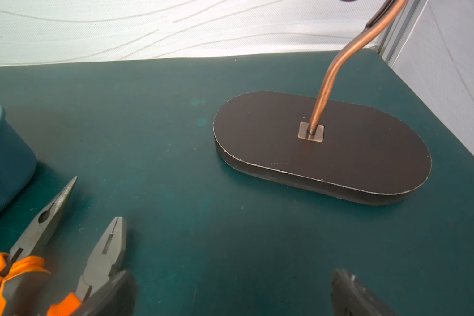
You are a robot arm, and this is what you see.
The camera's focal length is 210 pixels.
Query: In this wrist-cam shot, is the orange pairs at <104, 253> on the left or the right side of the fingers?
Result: Left
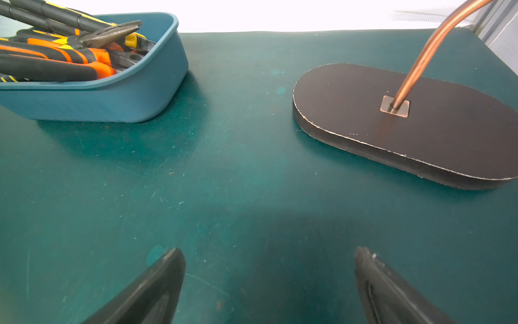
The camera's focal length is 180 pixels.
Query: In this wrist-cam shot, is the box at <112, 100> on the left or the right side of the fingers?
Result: Left
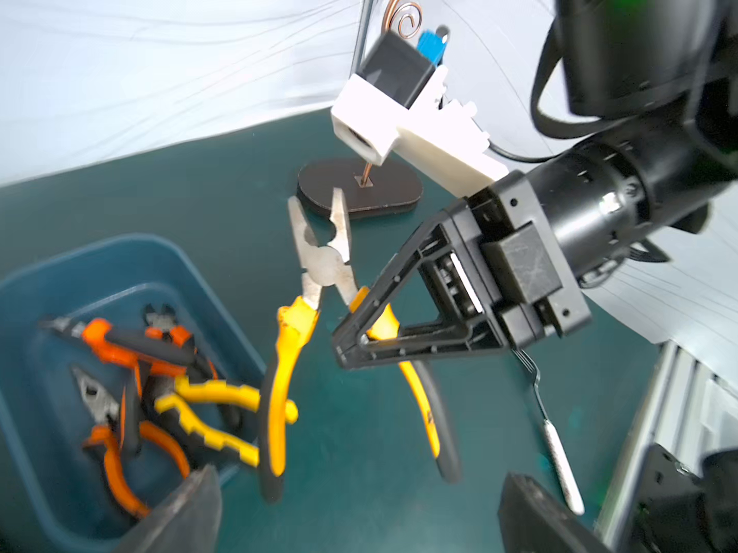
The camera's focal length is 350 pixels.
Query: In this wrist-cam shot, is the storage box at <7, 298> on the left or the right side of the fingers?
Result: Left
